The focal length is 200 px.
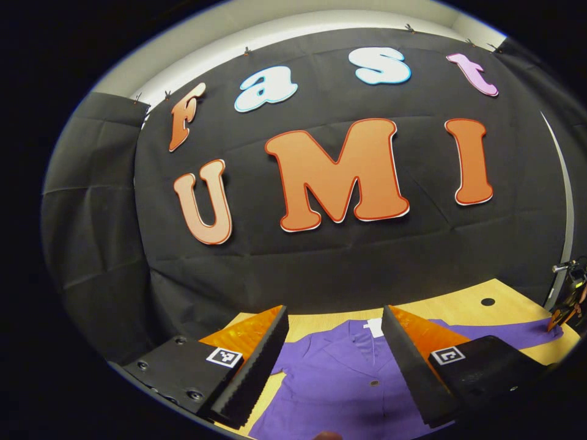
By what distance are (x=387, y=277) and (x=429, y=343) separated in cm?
56.4

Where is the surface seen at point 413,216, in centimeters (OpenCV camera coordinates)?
(33.6, -1.3, 47.6)

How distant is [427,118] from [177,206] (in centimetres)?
99.9

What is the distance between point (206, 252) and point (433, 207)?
84.3 centimetres

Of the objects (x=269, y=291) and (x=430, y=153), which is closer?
(x=430, y=153)

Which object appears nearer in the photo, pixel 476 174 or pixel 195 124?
pixel 476 174

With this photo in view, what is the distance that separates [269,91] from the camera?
545 millimetres

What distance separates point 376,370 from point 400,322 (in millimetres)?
389

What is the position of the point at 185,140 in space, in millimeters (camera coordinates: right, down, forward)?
(-499, -392, 709)

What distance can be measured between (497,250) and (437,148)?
484 millimetres

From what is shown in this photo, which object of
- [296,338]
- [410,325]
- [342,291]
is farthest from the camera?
[342,291]

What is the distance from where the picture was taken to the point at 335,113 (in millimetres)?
486

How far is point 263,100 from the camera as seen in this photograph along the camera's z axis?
559 mm

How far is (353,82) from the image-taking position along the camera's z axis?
44.0 cm

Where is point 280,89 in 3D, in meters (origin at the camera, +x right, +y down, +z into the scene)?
(-0.070, -0.502, 0.528)

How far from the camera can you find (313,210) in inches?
22.39

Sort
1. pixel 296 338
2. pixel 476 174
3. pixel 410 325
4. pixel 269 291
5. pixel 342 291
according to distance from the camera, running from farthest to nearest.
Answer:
pixel 269 291
pixel 342 291
pixel 296 338
pixel 476 174
pixel 410 325

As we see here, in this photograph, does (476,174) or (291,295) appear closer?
(476,174)

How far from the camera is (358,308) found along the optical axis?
2.075 ft

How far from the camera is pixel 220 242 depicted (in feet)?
2.343

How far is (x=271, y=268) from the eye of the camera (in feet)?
2.234

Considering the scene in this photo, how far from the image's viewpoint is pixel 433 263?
0.497 metres

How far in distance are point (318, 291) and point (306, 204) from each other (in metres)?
0.353
